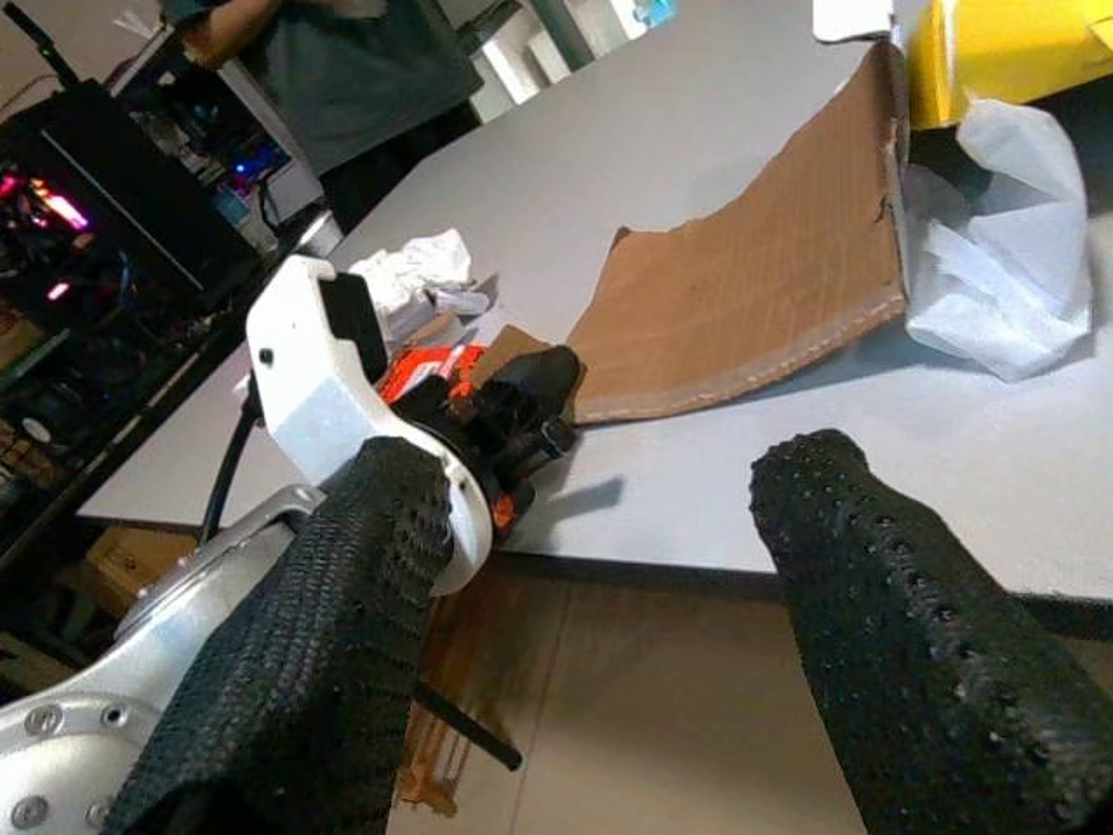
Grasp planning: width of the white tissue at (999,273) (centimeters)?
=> 4.6cm
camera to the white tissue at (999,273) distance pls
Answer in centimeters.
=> 18.6cm
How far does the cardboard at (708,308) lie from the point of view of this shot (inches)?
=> 10.8in
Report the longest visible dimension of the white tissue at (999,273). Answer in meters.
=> 0.067m
